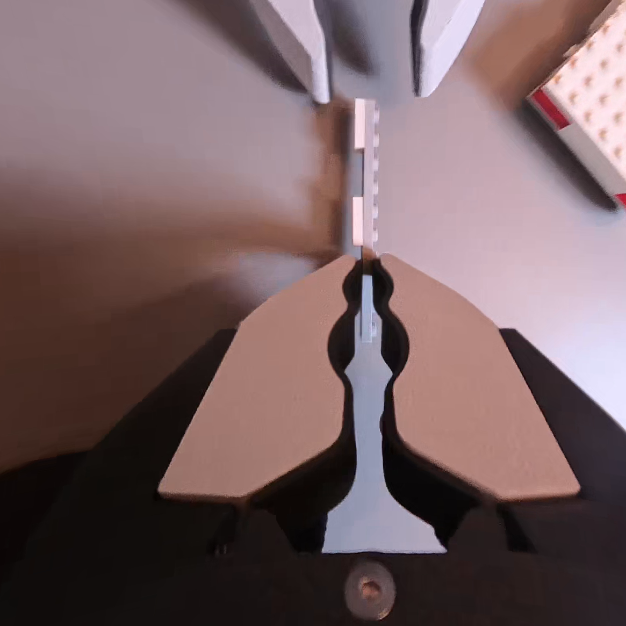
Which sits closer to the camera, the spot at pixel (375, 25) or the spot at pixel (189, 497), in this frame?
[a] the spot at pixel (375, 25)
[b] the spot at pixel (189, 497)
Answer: b
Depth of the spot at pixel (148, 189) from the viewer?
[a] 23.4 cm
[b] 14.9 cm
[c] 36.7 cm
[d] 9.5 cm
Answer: b
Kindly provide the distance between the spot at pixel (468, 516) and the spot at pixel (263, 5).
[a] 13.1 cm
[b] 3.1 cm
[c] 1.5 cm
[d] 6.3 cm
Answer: a
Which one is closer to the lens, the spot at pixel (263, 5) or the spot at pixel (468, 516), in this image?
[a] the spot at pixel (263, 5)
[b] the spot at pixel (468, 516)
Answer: b
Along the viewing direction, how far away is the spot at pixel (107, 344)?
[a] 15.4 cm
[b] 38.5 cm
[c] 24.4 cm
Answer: a
